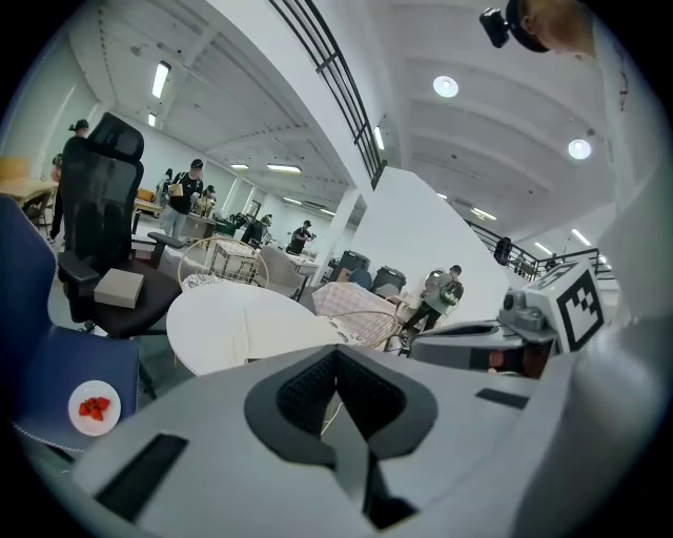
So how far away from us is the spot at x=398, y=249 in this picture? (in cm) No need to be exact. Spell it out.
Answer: three hundred fifty-four centimetres
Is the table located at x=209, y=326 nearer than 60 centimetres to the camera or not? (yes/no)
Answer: yes
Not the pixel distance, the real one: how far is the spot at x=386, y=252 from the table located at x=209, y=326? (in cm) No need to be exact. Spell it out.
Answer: three hundred sixty-six centimetres
